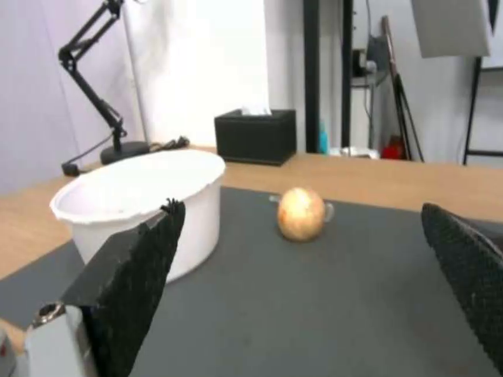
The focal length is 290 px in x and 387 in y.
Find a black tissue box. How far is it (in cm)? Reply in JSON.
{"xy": [255, 136], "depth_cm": 75.1}
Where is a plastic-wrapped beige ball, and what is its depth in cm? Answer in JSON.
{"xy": [300, 214], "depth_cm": 42.9}
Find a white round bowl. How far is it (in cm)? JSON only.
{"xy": [139, 193], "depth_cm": 50.2}
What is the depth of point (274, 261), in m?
0.417
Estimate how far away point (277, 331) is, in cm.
31.6
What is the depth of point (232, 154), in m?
0.794
